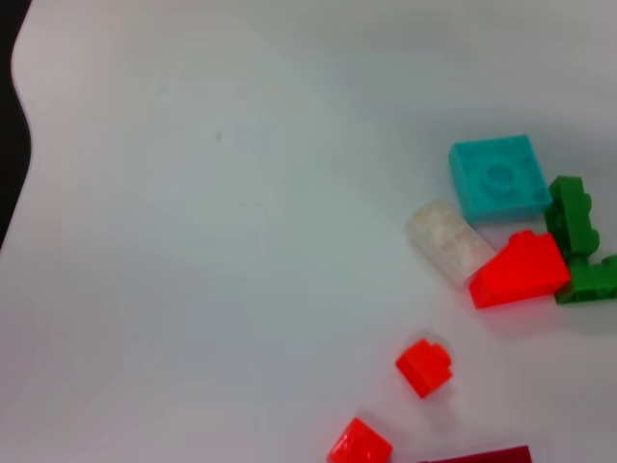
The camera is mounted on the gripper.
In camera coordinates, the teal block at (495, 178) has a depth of 231 millimeters.
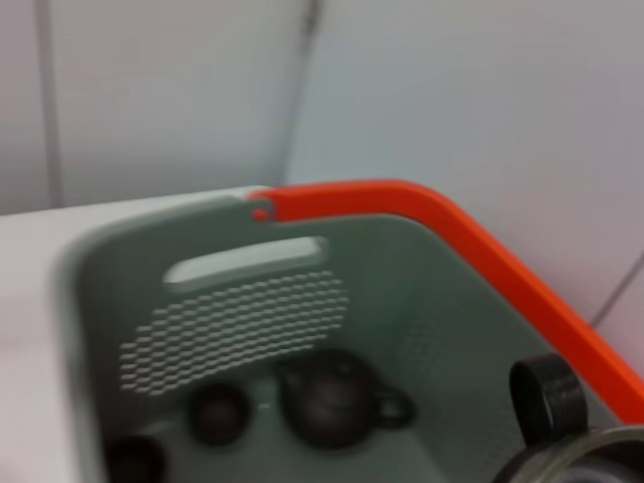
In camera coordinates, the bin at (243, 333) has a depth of 453 millimeters.
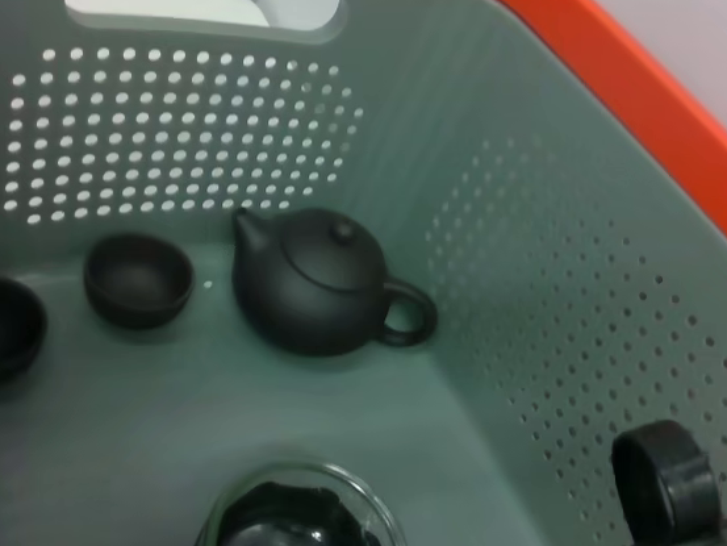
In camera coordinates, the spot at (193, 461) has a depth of 339 millimeters.
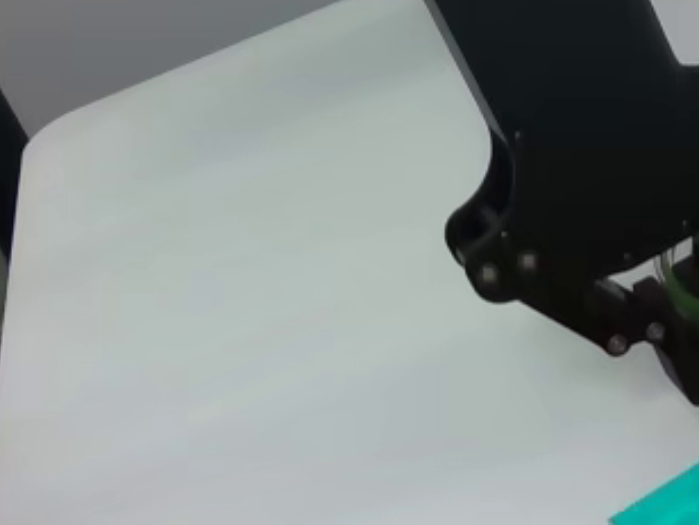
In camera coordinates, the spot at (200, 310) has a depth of 514 millimeters.
